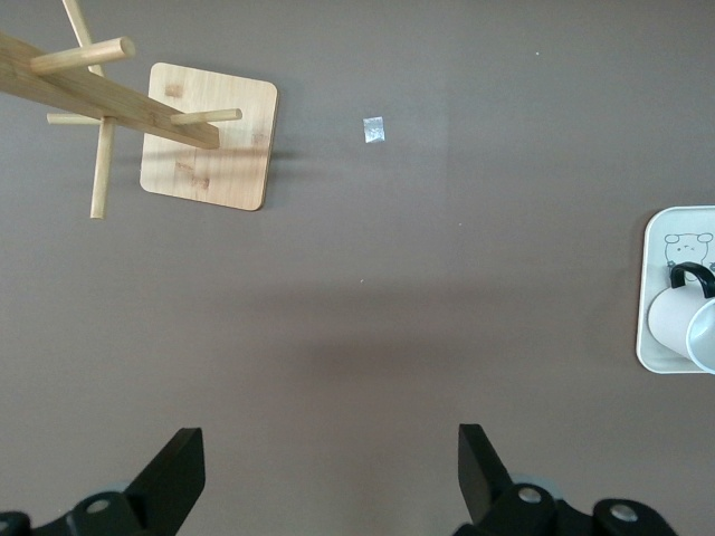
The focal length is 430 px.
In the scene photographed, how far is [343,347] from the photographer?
23.18 inches

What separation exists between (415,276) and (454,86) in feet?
0.79

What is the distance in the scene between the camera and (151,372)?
60.6 centimetres

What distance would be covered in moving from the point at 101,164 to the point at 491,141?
42.5 cm

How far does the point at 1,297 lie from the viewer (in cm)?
59.8

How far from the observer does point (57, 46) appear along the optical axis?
54.2 cm

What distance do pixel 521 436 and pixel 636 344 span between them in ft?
0.65

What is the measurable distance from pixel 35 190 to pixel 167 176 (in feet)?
0.61

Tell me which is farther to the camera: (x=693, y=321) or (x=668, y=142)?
(x=668, y=142)

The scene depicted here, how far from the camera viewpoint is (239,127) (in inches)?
21.36

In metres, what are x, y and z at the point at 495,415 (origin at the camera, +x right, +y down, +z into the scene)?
(0.186, 0.198, 0.595)

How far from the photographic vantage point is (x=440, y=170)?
0.55 metres

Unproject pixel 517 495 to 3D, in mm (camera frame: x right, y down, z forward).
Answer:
(38, 54, 105)

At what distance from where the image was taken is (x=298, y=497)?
62.8 centimetres

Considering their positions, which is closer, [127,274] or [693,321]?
[693,321]

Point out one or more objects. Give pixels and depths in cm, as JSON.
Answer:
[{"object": "mug", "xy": [684, 324], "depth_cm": 48.8}]

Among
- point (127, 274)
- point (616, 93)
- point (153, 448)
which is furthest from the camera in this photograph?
point (153, 448)

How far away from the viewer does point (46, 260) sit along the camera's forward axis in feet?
1.93
